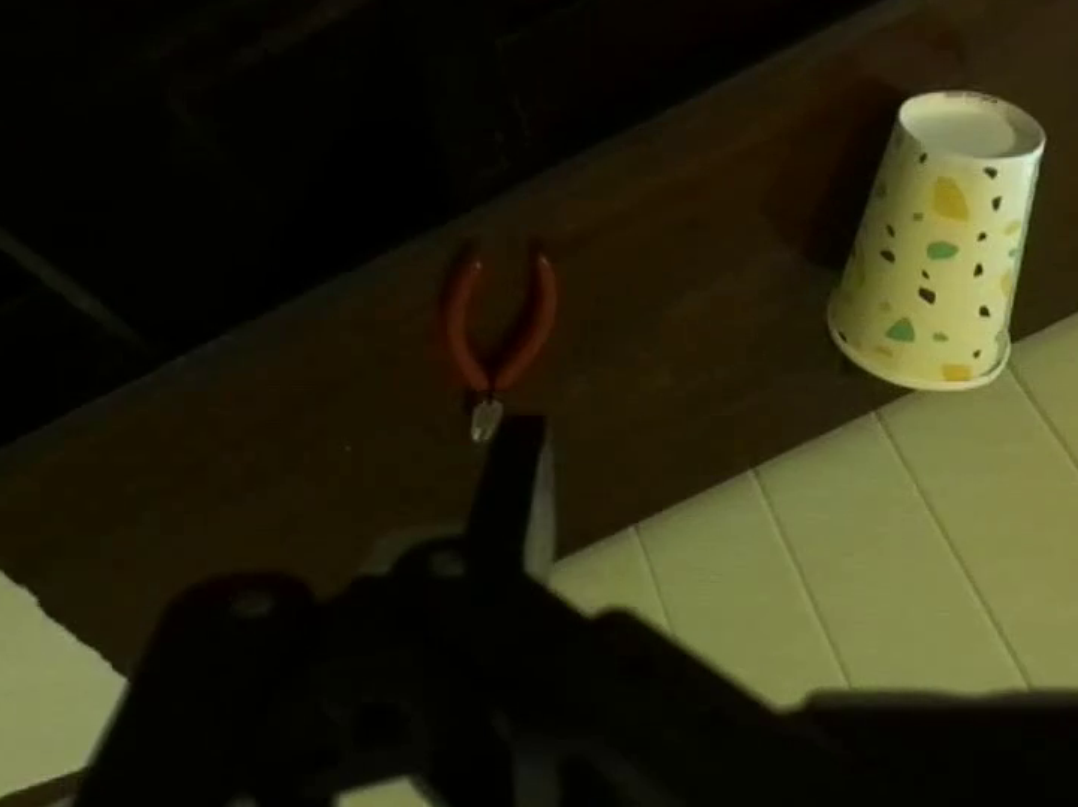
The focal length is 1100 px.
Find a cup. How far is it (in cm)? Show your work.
Pixel: (927, 283)
Opposite edges: (908, 386), (958, 91)
Apparent size = √((958 - 908)² + (386 - 91)²) = 299 px
Actual size ≈ 13.0 cm
Depth = focal length × actual size / apparent size = 1100 × 13.0 / 299 = 47.8 cm
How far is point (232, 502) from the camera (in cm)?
52.0
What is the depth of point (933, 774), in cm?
8.8
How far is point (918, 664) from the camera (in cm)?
58.4
